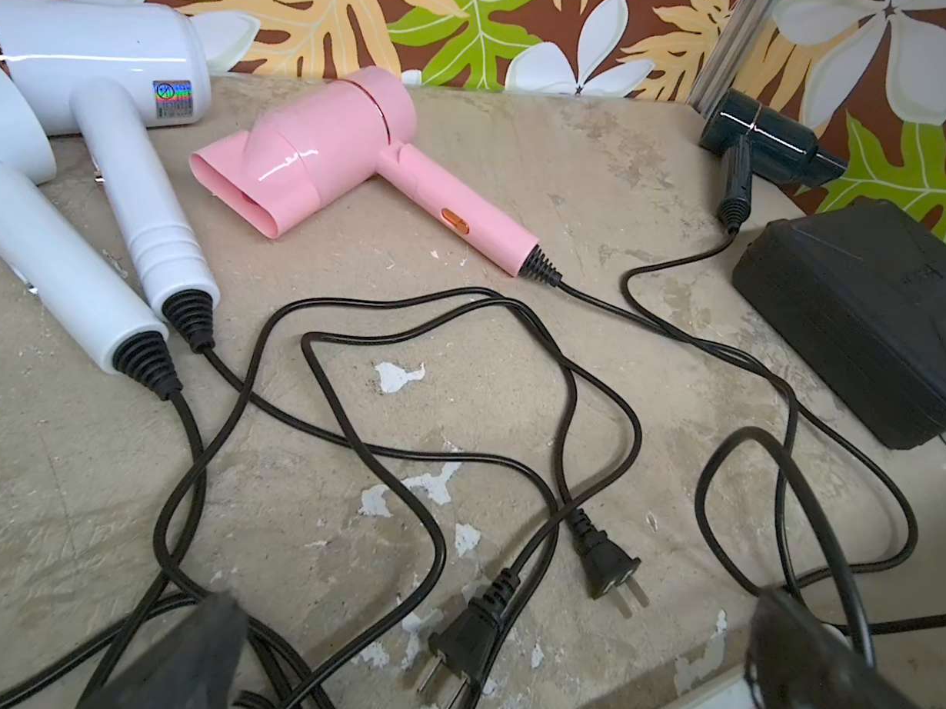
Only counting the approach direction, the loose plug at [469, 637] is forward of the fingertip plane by 7.8 centimeters.
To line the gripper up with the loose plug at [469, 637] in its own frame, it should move 1.3 centimeters to the left and 11.9 centimeters down.
